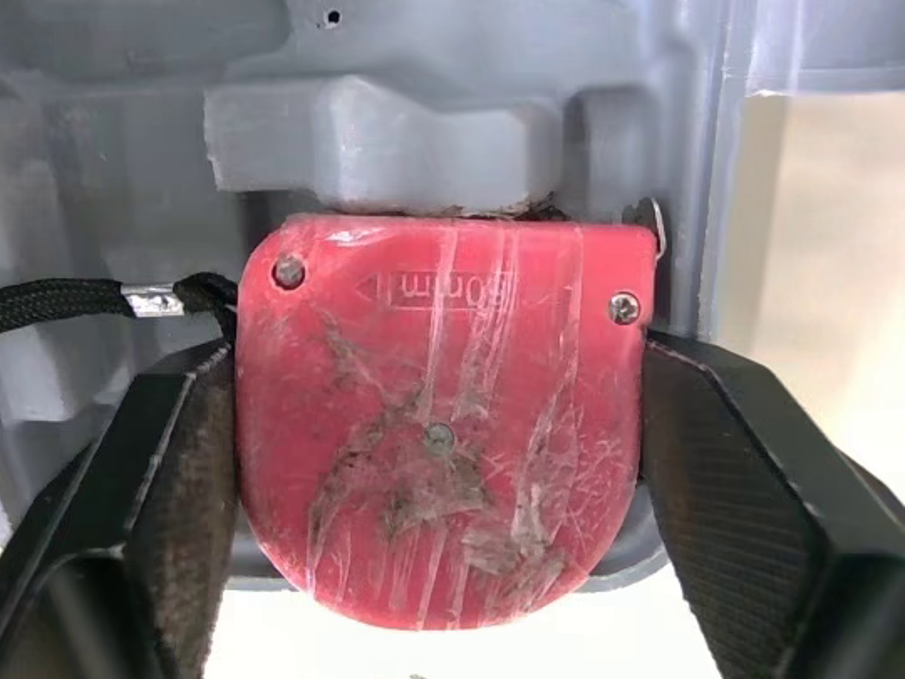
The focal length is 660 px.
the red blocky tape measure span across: 0.055 meters
